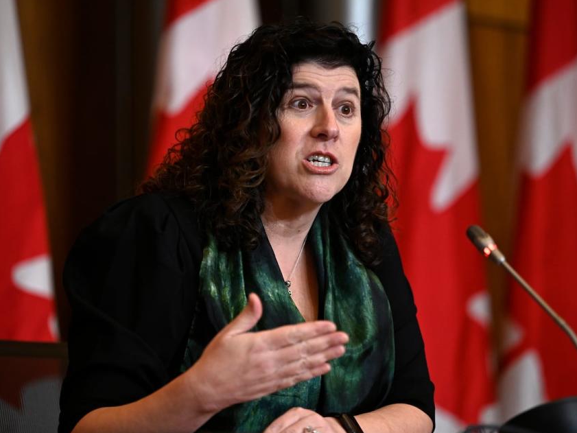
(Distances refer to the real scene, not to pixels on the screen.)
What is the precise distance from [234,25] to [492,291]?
2368 millimetres

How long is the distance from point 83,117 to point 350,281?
2.81m

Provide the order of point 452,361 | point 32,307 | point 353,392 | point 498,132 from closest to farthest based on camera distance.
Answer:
point 353,392 < point 32,307 < point 452,361 < point 498,132

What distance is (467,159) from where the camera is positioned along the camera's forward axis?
642 cm

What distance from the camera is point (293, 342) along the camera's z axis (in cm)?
248

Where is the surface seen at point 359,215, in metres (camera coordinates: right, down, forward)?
(0.17, 0.00, 3.86)

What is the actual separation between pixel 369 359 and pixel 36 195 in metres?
2.00

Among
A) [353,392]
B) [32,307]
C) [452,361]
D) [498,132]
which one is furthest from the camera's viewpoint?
[498,132]

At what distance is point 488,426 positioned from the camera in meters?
2.19

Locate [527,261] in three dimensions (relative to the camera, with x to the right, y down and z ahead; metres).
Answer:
(1.00, 0.19, 6.75)

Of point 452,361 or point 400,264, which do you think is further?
point 452,361

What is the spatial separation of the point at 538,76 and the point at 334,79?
359cm

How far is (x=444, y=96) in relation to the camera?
6.37m

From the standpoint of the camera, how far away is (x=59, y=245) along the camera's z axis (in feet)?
20.3

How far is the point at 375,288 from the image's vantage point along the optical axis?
3710mm

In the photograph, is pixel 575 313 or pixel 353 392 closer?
pixel 353 392

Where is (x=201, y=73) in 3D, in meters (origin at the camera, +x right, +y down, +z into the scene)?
(-0.30, -0.49, 5.58)

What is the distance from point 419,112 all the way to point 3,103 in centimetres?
187

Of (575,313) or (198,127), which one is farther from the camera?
(575,313)

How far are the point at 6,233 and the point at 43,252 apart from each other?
16cm

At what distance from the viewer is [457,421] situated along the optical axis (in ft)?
20.3

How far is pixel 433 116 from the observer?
6.35 metres

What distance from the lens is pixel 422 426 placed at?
348 centimetres
